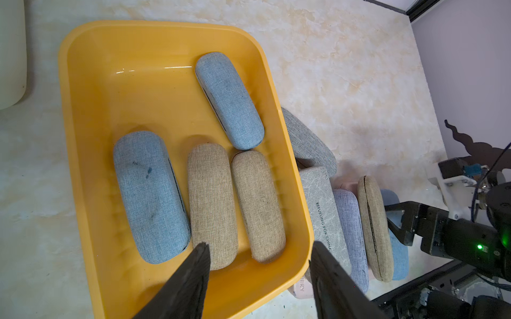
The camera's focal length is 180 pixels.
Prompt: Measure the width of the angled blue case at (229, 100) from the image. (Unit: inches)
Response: Edge to edge, the angled blue case at (229, 100) spans 2.4 inches.

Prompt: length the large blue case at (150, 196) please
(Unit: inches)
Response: The estimate for the length of the large blue case at (150, 196) is 6.2 inches.

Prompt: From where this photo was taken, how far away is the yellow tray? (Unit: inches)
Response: Looking through the camera, the yellow tray is about 7.2 inches away.

